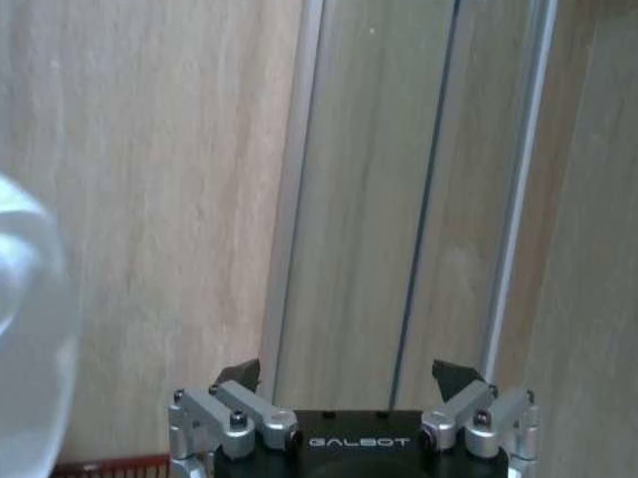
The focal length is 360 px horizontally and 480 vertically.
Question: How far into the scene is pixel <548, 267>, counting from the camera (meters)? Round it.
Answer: 1.08 m.

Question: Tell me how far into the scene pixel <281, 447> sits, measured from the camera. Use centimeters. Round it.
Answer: 13 cm.

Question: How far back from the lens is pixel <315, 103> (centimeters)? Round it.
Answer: 70 cm.

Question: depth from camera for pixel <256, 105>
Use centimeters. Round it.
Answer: 69 cm.

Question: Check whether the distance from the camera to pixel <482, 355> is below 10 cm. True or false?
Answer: False.

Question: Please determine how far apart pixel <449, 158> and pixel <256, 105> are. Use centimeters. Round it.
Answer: 42 cm.

